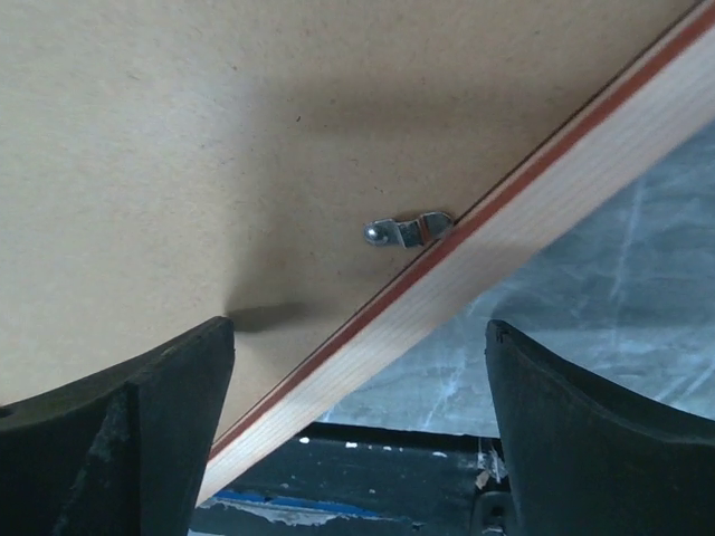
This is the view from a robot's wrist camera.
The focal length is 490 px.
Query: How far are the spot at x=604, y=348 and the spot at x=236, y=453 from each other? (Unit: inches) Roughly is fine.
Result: The spot at x=604, y=348 and the spot at x=236, y=453 are 6 inches apart.
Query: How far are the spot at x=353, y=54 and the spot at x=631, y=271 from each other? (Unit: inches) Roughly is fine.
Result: The spot at x=353, y=54 and the spot at x=631, y=271 are 4 inches apart.
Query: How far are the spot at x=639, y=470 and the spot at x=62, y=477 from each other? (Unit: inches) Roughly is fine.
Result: The spot at x=639, y=470 and the spot at x=62, y=477 are 3 inches apart.
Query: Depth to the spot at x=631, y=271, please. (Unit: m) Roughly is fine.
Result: Relative to the camera, the spot at x=631, y=271 sits at a depth of 0.13 metres.
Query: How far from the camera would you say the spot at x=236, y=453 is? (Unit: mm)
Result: The depth of the spot at x=236, y=453 is 191 millimetres.
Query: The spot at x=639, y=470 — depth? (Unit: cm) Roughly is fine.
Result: The range from the camera to the spot at x=639, y=470 is 6 centimetres.
